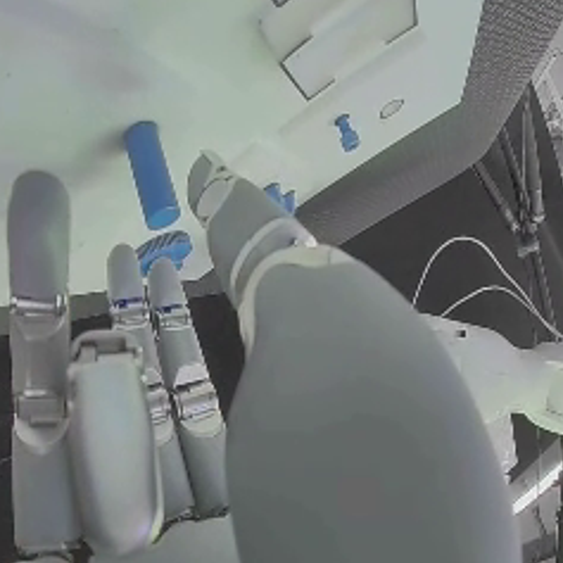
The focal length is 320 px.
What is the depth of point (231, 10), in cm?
10.8
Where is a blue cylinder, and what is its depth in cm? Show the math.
Position in the image: (148, 169)
Endpoints: (137, 125), (165, 225)
Span in pixels = sqrt((165 - 137)^2 + (225 - 125)^2) = 104 px
Physical span ≈ 4.2 cm
Distance = focal length * physical span / span in pixels = 320 * 4.2 / 104 = 12.9 cm
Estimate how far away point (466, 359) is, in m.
0.344
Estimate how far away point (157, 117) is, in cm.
14.6
